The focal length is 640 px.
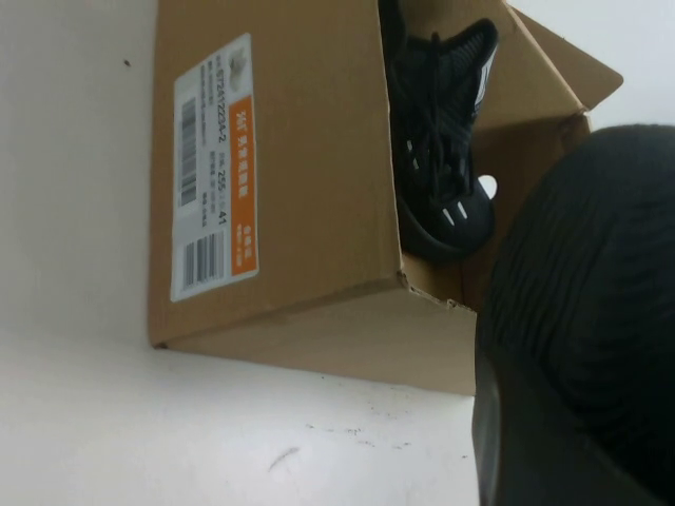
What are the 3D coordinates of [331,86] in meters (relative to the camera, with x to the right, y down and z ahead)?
(-0.001, -0.066, 0.233)

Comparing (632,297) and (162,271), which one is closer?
(632,297)

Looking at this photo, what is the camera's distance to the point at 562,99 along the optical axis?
481 mm

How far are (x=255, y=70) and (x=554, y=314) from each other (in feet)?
0.58

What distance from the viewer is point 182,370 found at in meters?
0.28

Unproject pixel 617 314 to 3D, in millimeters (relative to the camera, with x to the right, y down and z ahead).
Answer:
(53, 9, 120)

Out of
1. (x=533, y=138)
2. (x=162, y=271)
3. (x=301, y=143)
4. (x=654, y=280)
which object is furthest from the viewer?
(x=533, y=138)

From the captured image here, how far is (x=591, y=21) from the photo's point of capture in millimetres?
688

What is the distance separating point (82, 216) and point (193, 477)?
0.387 feet

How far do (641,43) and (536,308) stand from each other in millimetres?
708

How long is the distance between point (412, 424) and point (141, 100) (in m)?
0.26

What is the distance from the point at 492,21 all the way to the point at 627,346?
294mm

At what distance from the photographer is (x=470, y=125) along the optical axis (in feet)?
1.27

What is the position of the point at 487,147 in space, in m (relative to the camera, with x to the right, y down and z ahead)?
(0.129, -0.101, 0.536)

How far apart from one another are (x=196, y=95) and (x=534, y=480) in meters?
0.25

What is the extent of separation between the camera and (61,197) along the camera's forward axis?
10.08 inches

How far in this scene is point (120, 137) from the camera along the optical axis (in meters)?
0.29

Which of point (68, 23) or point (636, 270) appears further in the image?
point (68, 23)

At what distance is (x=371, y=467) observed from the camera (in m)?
0.38

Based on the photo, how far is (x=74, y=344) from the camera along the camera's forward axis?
0.24 meters

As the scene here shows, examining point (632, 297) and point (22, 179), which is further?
point (22, 179)

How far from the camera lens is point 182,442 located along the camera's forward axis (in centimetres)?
27.3

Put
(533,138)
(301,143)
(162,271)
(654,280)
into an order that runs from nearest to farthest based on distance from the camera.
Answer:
(654,280)
(301,143)
(162,271)
(533,138)
